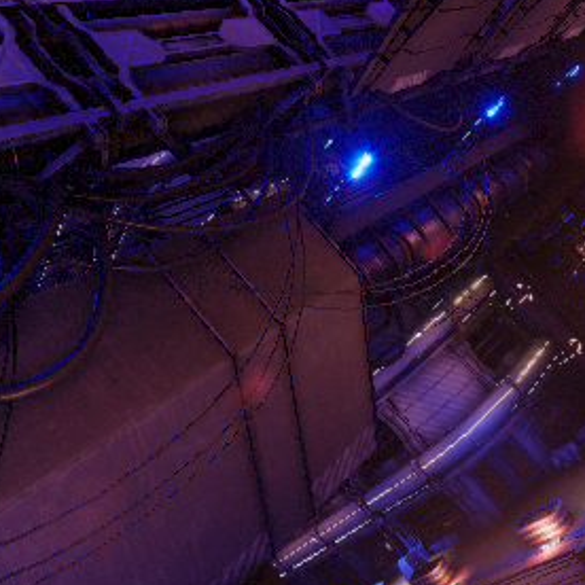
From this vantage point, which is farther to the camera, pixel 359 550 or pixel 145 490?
pixel 359 550

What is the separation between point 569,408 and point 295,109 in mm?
26120

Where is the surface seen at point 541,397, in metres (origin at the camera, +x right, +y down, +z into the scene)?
(12.66, 5.31, 32.96)

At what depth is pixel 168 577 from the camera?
12230mm

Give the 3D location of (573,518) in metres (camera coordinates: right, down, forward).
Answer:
(10.45, 8.36, 23.95)

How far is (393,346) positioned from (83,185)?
2224cm

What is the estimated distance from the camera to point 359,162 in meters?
16.0

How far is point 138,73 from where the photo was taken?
37.9 feet

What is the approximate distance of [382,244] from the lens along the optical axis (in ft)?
65.2

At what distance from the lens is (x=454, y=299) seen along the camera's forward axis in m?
32.3

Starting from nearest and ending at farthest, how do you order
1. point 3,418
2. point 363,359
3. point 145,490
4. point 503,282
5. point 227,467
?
point 3,418 < point 145,490 < point 227,467 < point 363,359 < point 503,282

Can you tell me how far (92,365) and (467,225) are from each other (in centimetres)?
1592

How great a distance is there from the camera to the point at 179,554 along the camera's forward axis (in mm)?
12355

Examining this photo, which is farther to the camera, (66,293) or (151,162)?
(151,162)

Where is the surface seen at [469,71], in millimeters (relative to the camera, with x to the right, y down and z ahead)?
(5376, -6600, 19979)

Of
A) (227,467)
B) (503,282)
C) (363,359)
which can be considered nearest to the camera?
(227,467)

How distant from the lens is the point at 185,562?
1251 cm

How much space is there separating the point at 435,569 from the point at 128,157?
24.3 meters

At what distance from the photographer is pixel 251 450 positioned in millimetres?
13523

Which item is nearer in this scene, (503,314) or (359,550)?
(503,314)

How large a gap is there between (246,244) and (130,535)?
6.19 meters

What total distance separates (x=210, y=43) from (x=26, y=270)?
579cm

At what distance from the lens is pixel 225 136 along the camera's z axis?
12210 millimetres
